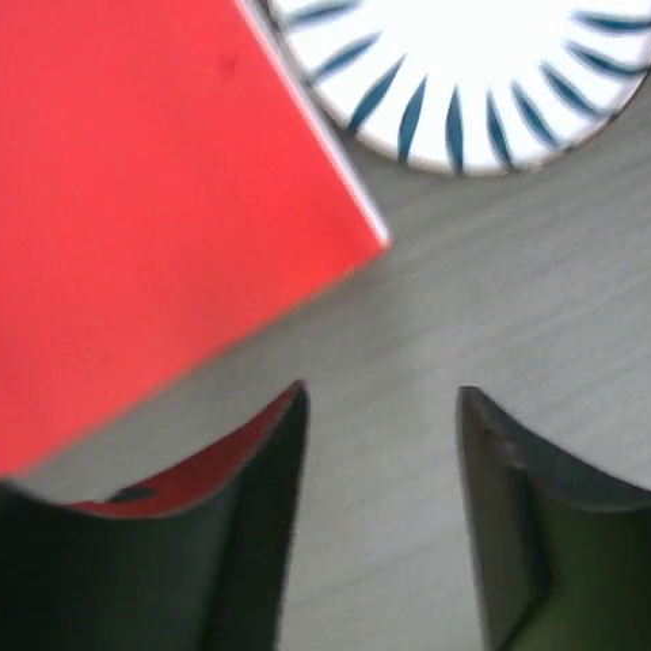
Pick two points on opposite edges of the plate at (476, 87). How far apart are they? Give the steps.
True size ≈ 16.4 cm
Opposite edges: (309, 87), (638, 87)
Size in the image = 638 − 309 = 329 px
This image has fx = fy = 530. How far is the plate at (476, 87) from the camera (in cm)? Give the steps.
Distance from the camera = focal length × true size / size in the image = 530 × 16.4 / 329 = 26.4 cm
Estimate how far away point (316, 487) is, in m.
0.279
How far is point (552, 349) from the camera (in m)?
0.283
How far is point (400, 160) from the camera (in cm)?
27.3
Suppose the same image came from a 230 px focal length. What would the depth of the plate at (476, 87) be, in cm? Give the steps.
Distance from the camera = focal length × true size / size in the image = 230 × 16.4 / 329 = 11.5 cm
